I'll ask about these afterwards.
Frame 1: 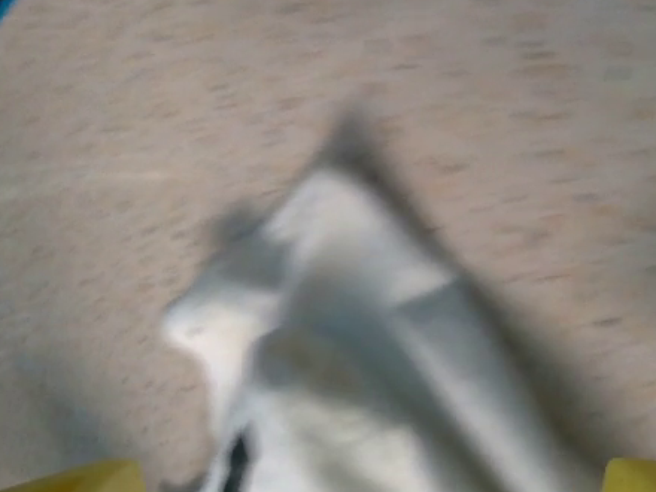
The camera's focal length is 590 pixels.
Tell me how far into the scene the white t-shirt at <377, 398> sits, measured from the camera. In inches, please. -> 5.8
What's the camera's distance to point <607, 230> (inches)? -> 4.4
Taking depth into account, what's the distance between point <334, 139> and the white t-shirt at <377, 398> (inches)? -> 2.7
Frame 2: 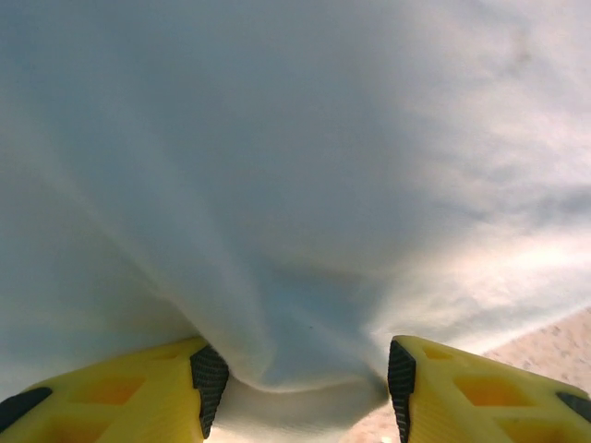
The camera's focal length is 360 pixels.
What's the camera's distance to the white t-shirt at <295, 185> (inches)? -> 3.1
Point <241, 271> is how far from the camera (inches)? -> 3.2
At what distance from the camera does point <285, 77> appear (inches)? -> 2.8
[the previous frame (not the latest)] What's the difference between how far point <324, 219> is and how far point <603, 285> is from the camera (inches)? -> 2.1
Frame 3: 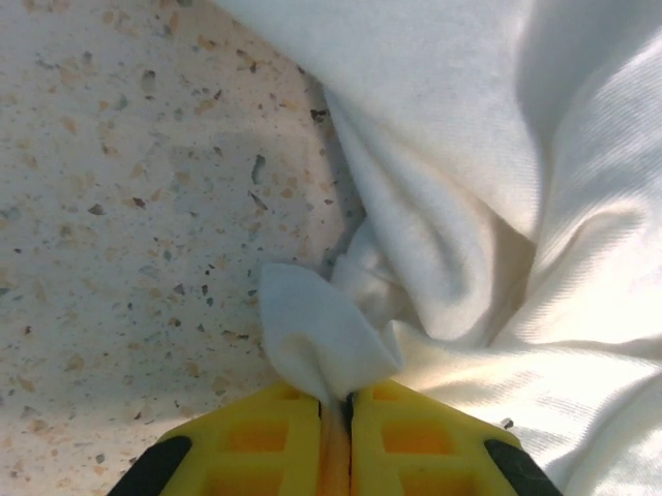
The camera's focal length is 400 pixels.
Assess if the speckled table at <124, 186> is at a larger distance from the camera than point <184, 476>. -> Yes.
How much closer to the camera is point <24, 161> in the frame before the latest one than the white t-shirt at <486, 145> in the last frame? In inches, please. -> 1.2
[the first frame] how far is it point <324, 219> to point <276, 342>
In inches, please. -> 1.5
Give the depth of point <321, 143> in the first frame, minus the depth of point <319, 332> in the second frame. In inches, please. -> 2.6
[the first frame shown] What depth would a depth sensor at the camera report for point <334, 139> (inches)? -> 6.2
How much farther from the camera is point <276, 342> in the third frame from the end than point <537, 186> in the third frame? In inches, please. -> 2.2
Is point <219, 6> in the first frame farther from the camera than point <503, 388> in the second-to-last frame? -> Yes.
